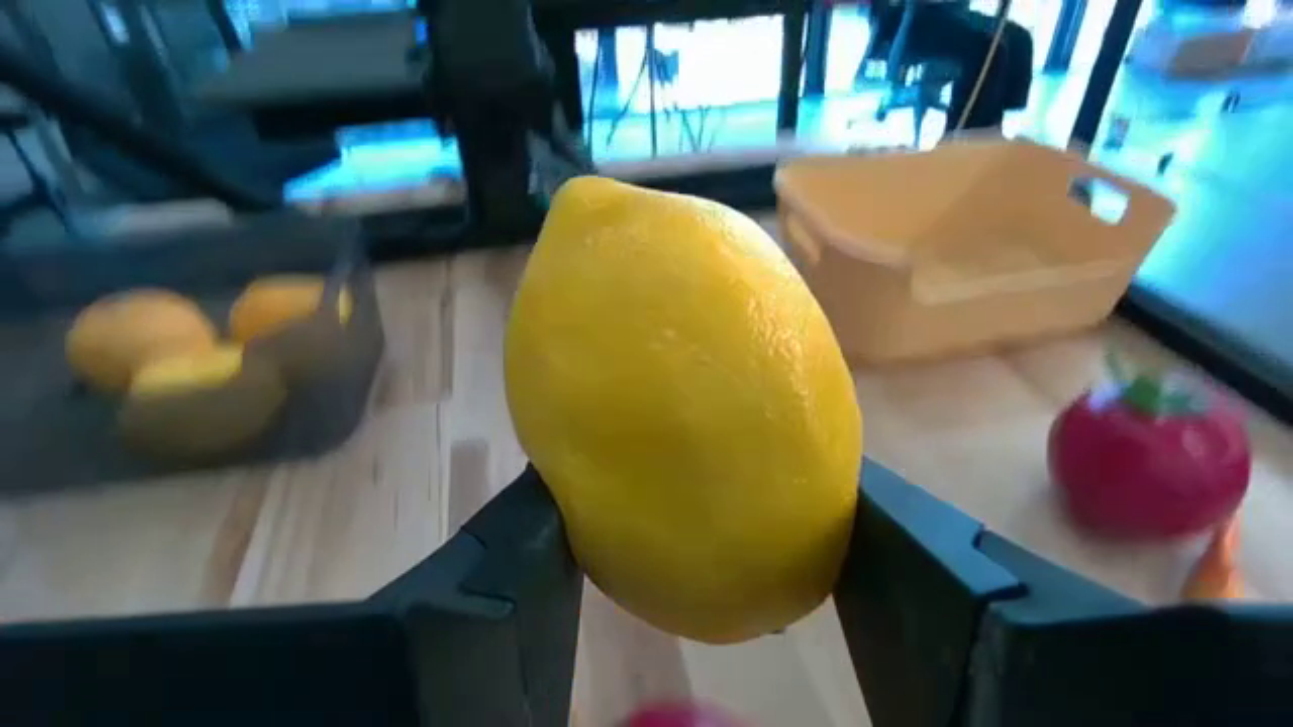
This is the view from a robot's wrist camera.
Q1. If the camera were centred on the red fruit at pixel (1146, 447) and should pan to centre the yellow lemon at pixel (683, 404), which pan direction would be an error, left or right?
A1. right

Q2. I want a half-size crop that includes the yellow basket at pixel (954, 253). Which half do I discard, right or left?
A2. left

Q3. Which side of the yellow lemon, left or right, should a spoon go if it must sit between the yellow lemon and the red fruit at pixel (1146, 447) in the picture?
A3. right

Q4. Which thirds line could the tray at pixel (61, 441) reach without crossing the centre of the frame: left or right?
A4. left

